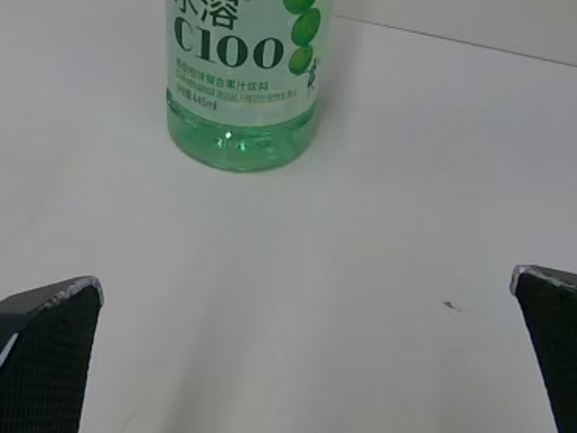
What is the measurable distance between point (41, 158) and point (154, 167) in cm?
4.5

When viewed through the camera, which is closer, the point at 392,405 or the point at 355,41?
the point at 392,405

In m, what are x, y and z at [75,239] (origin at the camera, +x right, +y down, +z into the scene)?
(-0.075, 0.008, 0.210)

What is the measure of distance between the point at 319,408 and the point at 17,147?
0.158 meters

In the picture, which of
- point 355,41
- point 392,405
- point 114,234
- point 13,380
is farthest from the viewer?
point 355,41

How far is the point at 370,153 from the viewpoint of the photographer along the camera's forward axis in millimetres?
261

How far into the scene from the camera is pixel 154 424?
165 mm

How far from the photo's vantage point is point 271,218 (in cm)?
22.9

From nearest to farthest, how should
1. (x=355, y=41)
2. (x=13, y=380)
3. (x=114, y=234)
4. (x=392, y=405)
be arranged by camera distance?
(x=13, y=380) → (x=392, y=405) → (x=114, y=234) → (x=355, y=41)

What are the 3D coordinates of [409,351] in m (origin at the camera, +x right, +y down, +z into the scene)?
(0.038, 0.042, 0.190)

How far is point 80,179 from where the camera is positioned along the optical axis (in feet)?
0.758

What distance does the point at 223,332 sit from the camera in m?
0.189

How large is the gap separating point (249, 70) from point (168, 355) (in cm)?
9.8

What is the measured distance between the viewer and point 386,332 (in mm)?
195

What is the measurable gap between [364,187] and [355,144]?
27mm

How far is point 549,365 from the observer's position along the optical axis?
95 millimetres

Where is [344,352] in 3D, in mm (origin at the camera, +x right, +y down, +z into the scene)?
(17, 42, 188)

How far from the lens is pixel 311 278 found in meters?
0.209

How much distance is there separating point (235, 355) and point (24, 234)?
88 mm

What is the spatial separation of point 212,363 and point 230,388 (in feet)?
0.033

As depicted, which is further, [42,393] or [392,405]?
[392,405]

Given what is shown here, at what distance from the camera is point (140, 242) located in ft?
0.699

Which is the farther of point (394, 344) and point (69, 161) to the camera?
point (69, 161)
